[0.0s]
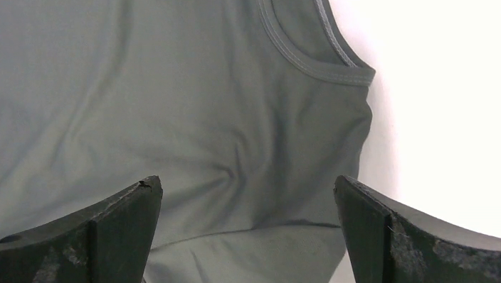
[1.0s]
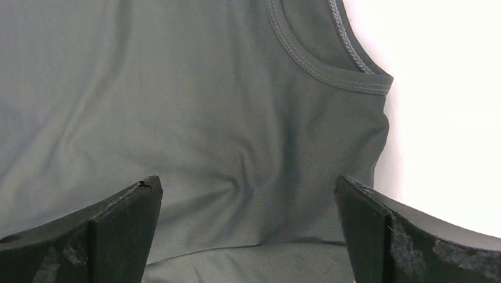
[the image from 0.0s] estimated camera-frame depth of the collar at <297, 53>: 24.1 cm.
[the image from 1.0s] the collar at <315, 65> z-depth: 22.4 cm.
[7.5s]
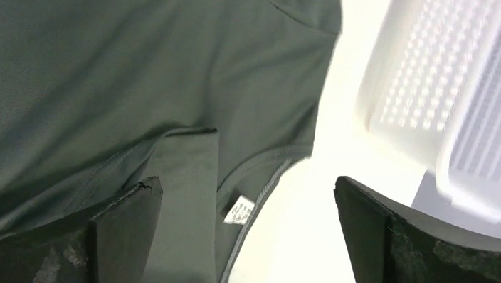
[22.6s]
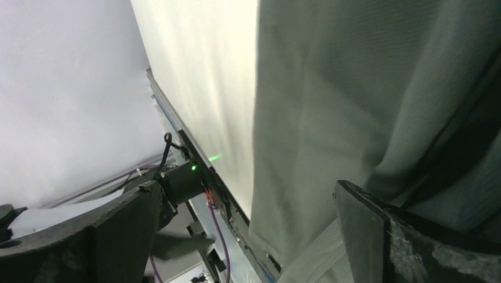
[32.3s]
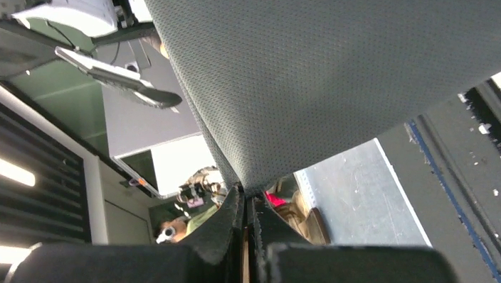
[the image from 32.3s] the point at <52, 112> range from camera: 313.6 cm.
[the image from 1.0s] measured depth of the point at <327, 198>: 21.7 cm.
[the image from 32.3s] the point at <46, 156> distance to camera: 316.2 cm.
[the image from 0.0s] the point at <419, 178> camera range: 21.4 cm.
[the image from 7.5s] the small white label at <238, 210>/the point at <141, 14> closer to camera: The point at <141, 14>.
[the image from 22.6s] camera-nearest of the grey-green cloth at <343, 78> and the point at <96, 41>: The grey-green cloth at <343, 78>.
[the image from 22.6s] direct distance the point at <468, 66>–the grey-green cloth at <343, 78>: 5.7 cm.
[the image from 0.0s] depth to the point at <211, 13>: 26.2 cm.
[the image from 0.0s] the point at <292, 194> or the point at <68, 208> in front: The point at <292, 194>.
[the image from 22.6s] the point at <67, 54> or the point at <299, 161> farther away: The point at <67, 54>.
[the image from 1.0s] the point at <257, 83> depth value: 23.4 cm.
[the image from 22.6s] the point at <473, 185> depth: 9.3 cm.
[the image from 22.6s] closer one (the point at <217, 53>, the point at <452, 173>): The point at <452, 173>.
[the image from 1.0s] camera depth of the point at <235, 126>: 23.6 cm.
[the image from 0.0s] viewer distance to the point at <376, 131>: 22.4 cm.
